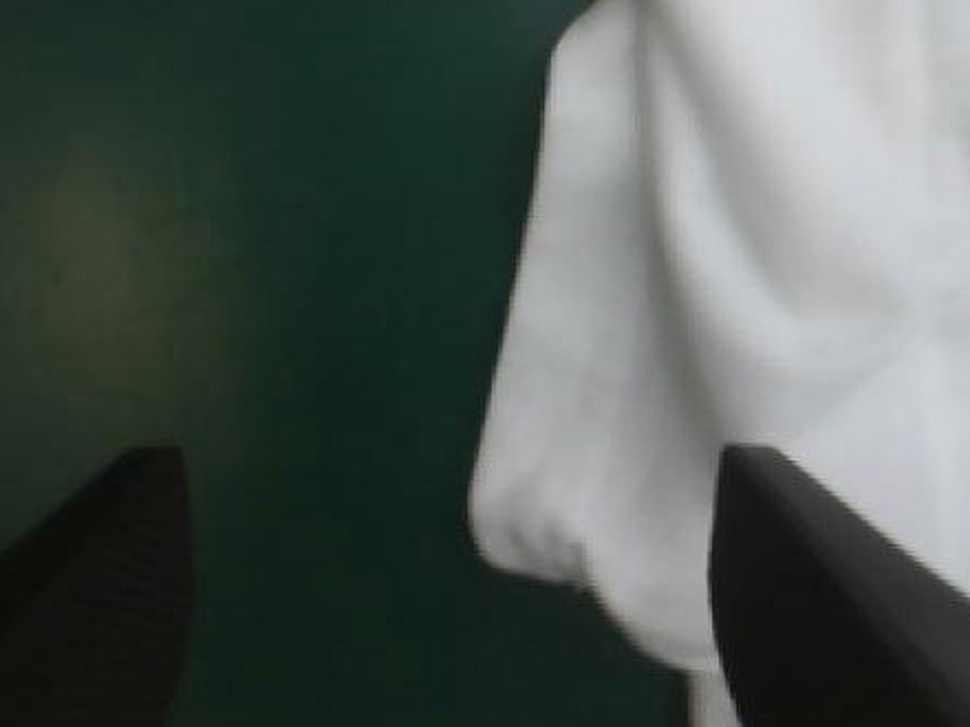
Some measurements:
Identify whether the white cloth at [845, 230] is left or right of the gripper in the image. right
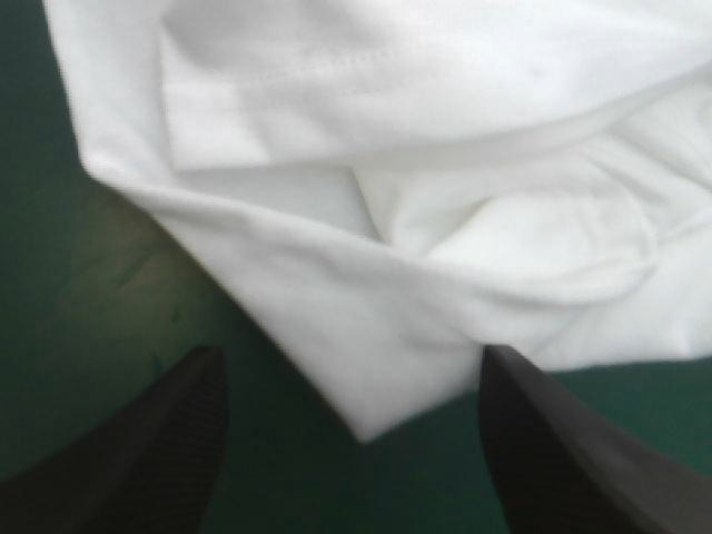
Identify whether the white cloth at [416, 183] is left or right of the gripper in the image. right
